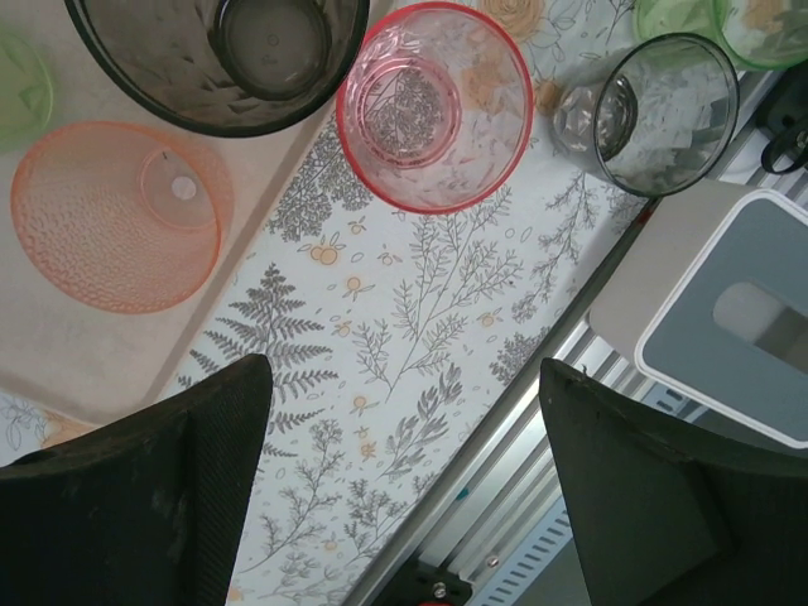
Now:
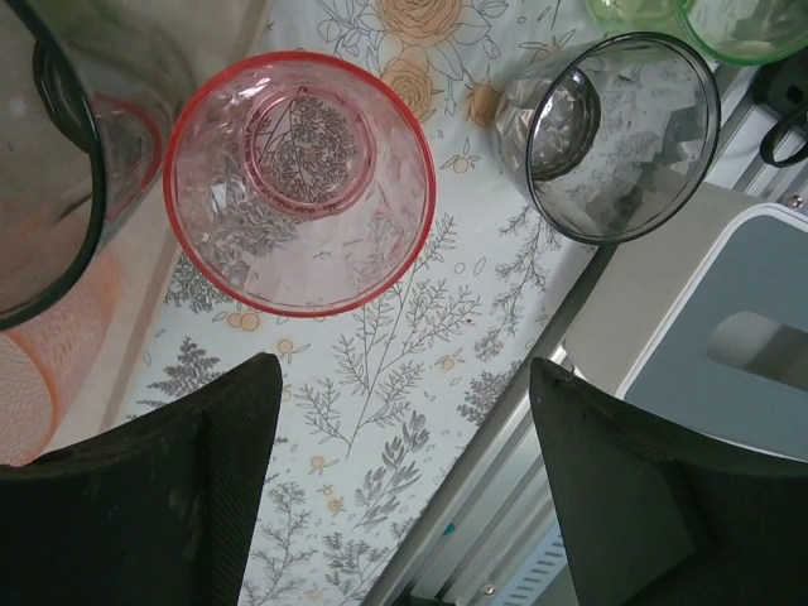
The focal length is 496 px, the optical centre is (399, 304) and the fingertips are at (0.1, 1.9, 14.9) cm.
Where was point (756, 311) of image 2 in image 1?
[756, 284]
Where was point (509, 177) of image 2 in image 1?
[560, 158]
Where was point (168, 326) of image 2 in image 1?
[259, 250]
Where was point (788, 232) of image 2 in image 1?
[783, 217]
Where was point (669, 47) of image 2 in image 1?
[705, 48]
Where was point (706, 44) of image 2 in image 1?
[735, 52]
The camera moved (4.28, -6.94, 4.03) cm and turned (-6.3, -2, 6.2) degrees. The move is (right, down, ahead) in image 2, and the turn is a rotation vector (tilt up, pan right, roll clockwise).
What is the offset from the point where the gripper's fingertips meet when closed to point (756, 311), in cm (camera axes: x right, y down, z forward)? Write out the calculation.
Same point in image 1: (756, 284)
Lens distortion: small
Corrected for the turn = (756, 284) rotated by (6.3, 2, -6.2) degrees = (781, 186)
Shift in y = 186 − 311 = -125 px
Pixels from centre = 186 − 304 = -118 px
Depth = (focal length × move down − pixels from centre × move ahead) / shift = (496 × (-6.94) − (-118) × 4.03) / (-125) = (-3442.24 − (-475.54)) / (-125) = -2966.7 / (-125) = 23.7 cm
Right of the camera ≈ 17.3 cm
Down from the camera ≈ 0.3 cm
From the fingertips = (right, down, depth) − fingertips = (17.3, 0.3, 23.7) − (0.1, 1.9, 14.9) = (17.2, -1.6, 8.8) cm
Between the fingers? no
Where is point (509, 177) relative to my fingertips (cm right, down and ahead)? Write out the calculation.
Same point in image 1: (560, 158)
Lens distortion: small
Corrected for the turn = (560, 158) rotated by (6.3, 2, -6.2) degrees = (566, 76)
Shift in y = 76 − 177 = -101 px
Pixels from centre = 76 − 304 = -228 px
Depth = (focal length × move down − pixels from centre × move ahead) / shift = (496 × (-6.94) − (-228) × 4.03) / (-101) = (-3442.24 − (-918.84)) / (-101) = -2523.4 / (-101) = 25.0 cm
Right of the camera = (x − centre x) × depth / focal length = (509 − 399) × 25.0 / 496 = 5.5 cm
Down from the camera = (y − centre y) × depth / focal length = (177 − 304) × 25.0 / 496 = -6.4 cm
From the fingertips = (right, down, depth) − fingertips = (5.5, -6.4, 25.0) − (0.1, 1.9, 14.9) = (5.4, -8.3, 10.1) cm
Between the fingers? no
